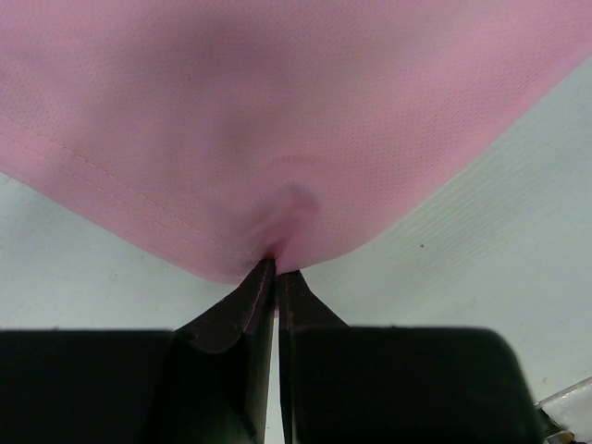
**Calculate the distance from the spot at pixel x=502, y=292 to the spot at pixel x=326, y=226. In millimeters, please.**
104 millimeters

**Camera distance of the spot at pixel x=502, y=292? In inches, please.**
7.1 inches

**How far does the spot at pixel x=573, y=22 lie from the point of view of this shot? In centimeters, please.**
11.1 centimeters

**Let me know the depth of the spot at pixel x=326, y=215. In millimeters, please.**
144 millimeters

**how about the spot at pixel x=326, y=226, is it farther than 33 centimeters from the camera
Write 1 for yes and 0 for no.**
0

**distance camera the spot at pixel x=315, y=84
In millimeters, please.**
116 millimeters

